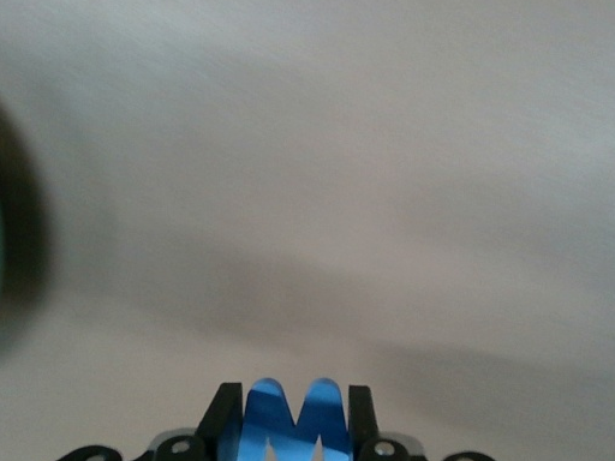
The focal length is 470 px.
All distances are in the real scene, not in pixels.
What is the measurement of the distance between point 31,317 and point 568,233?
0.911 feet

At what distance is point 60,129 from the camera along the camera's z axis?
0.759 ft

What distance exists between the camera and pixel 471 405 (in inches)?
8.86

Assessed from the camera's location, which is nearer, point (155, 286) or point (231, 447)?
point (231, 447)

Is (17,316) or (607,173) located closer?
(607,173)

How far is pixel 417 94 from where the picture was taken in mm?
198

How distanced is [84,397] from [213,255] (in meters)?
0.122

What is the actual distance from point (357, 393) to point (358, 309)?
0.077m

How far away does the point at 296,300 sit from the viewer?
0.229 meters

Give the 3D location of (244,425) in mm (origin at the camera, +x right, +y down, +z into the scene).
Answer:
(-20, 62, 145)

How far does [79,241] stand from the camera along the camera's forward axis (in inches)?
9.58

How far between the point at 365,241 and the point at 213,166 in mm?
80

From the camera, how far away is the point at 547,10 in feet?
0.600

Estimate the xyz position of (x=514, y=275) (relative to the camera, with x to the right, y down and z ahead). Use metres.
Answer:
(0.094, 0.021, 0.208)

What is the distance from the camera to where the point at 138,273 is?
0.242 m

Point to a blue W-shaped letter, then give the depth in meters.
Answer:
(273, 439), 0.144 meters

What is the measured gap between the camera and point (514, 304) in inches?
8.28

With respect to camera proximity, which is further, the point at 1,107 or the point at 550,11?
the point at 1,107
